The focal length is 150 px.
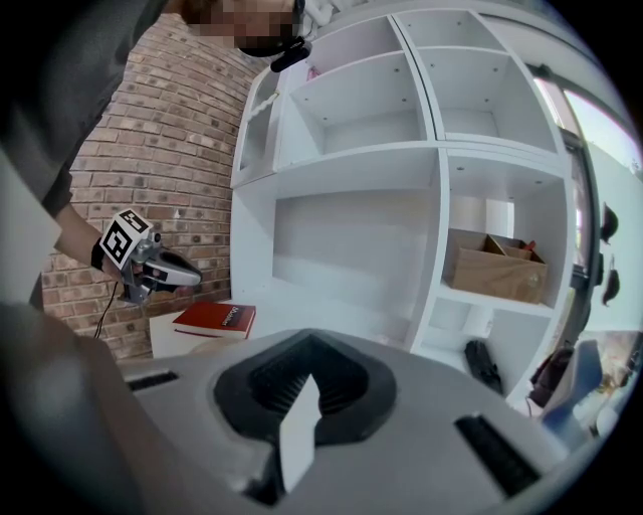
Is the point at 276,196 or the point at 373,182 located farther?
the point at 276,196

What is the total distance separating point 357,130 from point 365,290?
65.7cm

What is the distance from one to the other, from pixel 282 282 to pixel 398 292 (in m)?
0.542

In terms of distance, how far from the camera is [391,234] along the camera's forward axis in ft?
1.794

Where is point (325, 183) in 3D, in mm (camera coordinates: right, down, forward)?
(22, -245, 482)

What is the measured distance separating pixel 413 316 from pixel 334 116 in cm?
76.6

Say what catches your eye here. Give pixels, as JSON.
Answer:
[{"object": "cardboard box", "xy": [496, 267]}]

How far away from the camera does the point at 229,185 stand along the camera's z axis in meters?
0.665

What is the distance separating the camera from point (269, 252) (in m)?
0.777

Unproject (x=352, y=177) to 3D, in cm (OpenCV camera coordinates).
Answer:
(9.7, -22.8, 40.5)

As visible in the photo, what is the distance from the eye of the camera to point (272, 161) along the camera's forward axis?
0.397 metres

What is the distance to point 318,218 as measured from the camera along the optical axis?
720 mm

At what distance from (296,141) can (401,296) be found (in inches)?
26.96

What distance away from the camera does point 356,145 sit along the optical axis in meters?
0.504

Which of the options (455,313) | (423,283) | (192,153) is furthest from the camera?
(192,153)

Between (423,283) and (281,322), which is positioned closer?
(423,283)

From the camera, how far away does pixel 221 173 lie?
615 millimetres

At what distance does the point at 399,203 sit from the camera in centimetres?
51.8
